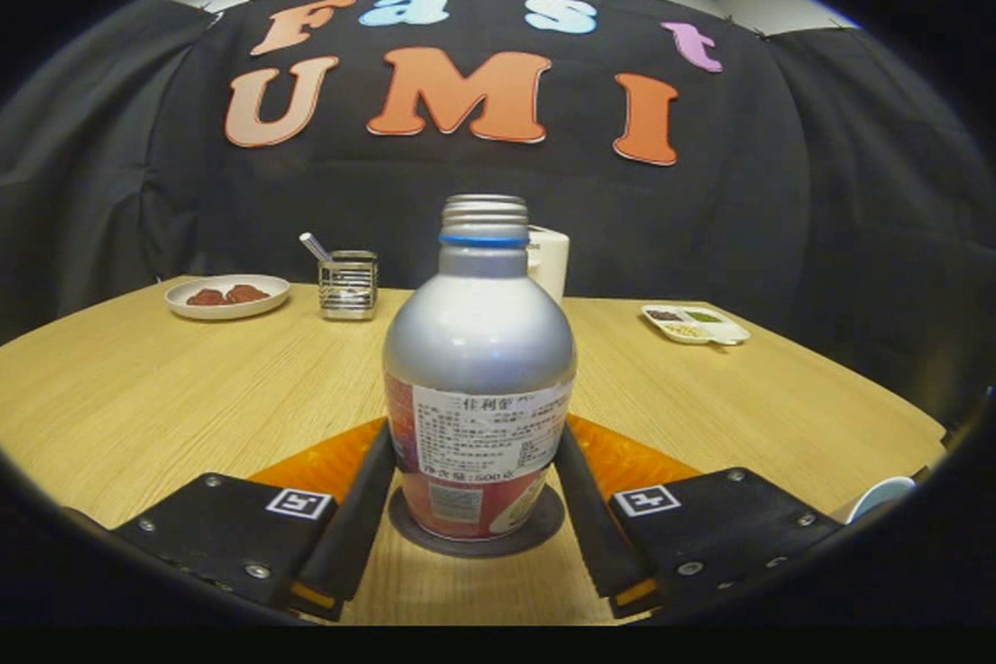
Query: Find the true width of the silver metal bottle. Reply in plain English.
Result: Looks like 5.9 cm.
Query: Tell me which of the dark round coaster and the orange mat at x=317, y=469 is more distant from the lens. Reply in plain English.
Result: The dark round coaster is the farther one.
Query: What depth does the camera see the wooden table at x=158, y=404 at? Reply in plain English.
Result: Somewhere near 22.3 cm.
